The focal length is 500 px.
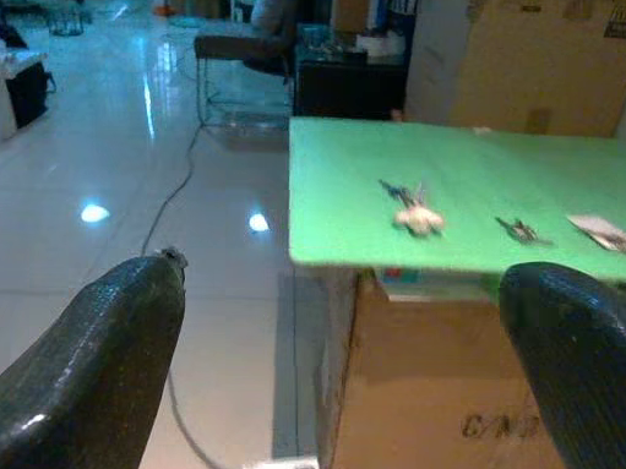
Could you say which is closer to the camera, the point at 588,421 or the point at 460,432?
the point at 588,421

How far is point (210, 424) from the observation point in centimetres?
96.9

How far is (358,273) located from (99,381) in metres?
0.540

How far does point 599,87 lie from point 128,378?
102.1 centimetres

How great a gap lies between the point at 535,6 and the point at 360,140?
1.184 feet

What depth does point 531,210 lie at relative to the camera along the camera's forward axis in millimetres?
634

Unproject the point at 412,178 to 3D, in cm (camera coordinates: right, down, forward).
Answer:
(13.8, -7.8, 69.2)

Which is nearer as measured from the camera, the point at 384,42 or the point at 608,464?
the point at 608,464

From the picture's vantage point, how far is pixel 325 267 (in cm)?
49.6

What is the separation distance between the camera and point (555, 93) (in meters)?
0.889

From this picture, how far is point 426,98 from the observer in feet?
3.381

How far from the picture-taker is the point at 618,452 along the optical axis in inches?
2.69

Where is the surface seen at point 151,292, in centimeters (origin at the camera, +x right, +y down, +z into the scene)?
(-2.7, 1.0, 8.2)

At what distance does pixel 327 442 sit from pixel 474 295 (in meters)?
0.404

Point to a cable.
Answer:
(164, 203)

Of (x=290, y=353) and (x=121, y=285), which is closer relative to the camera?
(x=121, y=285)

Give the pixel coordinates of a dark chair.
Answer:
[255,39]

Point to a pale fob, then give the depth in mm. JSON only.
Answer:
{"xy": [413, 214], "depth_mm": 554}

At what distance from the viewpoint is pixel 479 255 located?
530 mm

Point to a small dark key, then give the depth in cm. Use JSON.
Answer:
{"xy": [518, 230], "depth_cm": 58.0}

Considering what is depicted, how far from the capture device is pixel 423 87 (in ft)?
3.475
